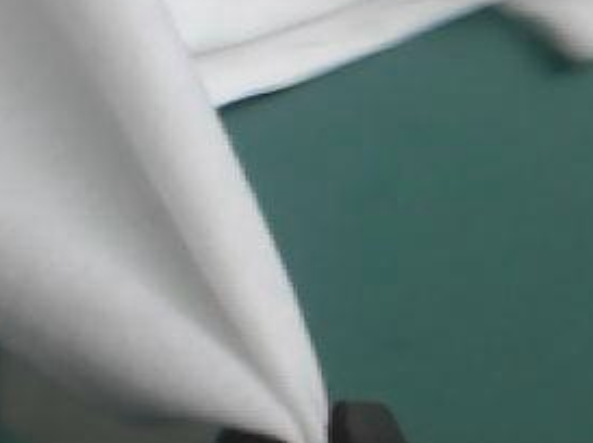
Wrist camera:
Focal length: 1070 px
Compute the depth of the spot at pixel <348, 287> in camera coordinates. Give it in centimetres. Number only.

33

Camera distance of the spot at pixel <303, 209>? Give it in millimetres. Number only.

323

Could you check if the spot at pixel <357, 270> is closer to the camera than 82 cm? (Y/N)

Y.

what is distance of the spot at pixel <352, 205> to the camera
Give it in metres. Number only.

0.33

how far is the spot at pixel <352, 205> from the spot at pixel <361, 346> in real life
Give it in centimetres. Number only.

4

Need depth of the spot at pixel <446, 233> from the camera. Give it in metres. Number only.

0.34

